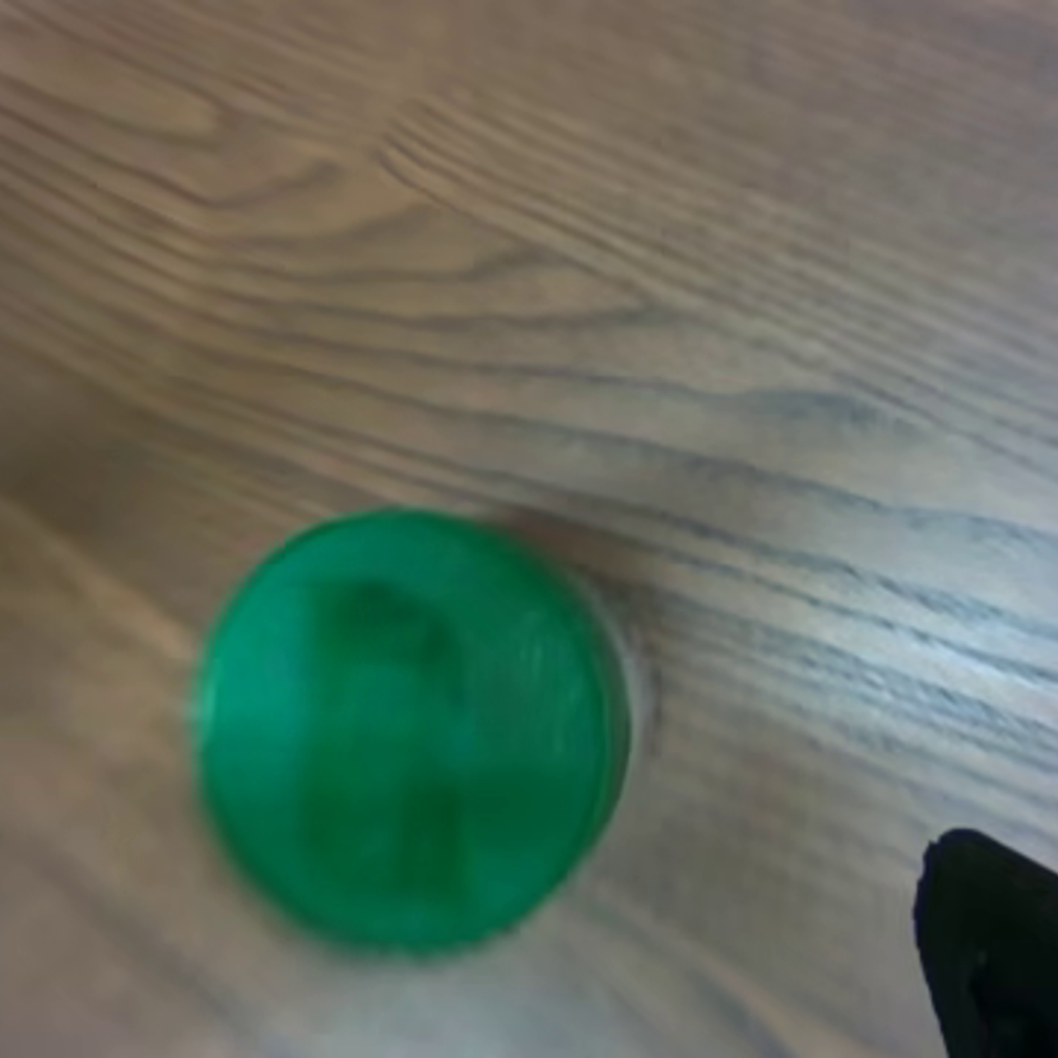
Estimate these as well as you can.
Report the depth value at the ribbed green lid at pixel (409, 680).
14.1 centimetres or so.
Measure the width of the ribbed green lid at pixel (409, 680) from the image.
I'd estimate 6.5 centimetres.
